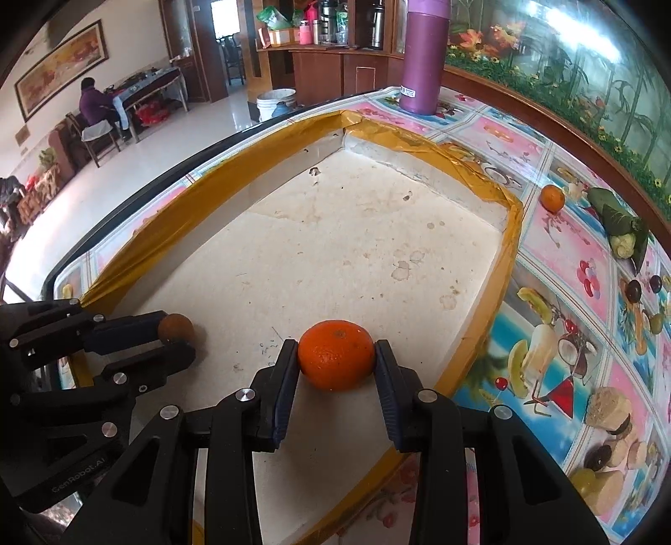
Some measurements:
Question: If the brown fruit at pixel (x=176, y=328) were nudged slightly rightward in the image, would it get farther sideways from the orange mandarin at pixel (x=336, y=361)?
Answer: no

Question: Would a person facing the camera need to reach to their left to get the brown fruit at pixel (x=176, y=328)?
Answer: no

